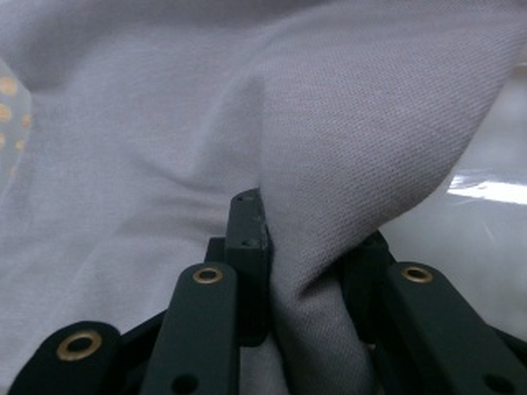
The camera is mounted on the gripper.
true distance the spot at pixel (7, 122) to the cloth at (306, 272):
18.7 cm
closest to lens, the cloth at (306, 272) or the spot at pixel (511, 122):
the cloth at (306, 272)
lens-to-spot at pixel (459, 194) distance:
12.3 cm
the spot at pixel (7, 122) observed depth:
18.3 cm
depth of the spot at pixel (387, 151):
6.4 cm
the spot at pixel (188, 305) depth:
6.2 cm
